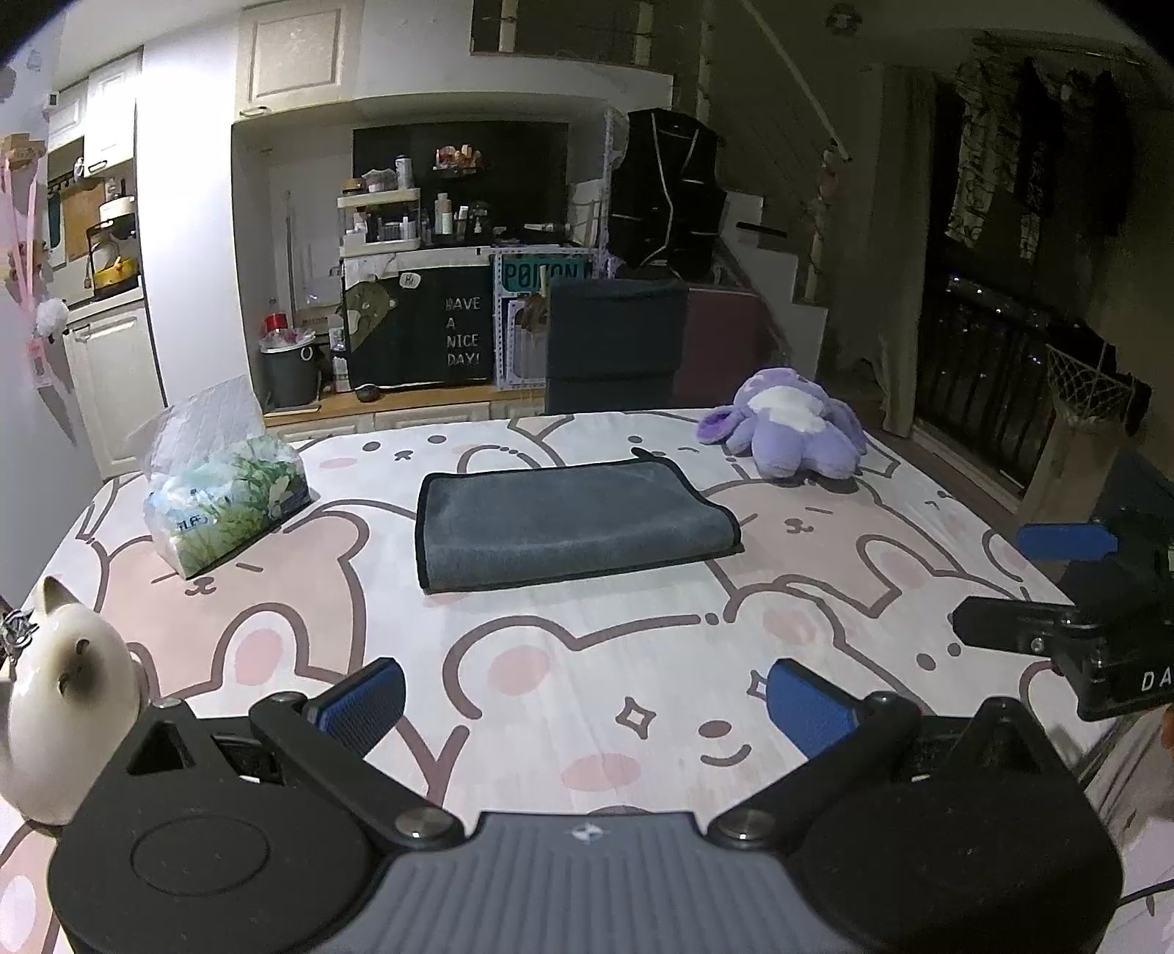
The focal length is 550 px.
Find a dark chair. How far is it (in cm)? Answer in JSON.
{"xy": [617, 346], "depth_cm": 135.3}
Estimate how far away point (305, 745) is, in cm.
7.6
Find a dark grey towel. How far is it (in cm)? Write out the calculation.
Position in the image: (569, 525)
Endpoints: (415, 538), (711, 501)
Apparent size = √((711 - 415)² + (538 - 501)²) = 298 px
Physical size ≈ 30.4 cm
Distance = focal length · physical size / apparent size = 550 · 30.4 / 298 = 56.1 cm
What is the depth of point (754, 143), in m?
1.842
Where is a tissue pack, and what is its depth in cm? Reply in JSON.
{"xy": [221, 500], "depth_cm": 44.5}
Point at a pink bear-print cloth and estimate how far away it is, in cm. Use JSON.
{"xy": [588, 676], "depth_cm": 39.3}
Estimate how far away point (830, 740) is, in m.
0.104
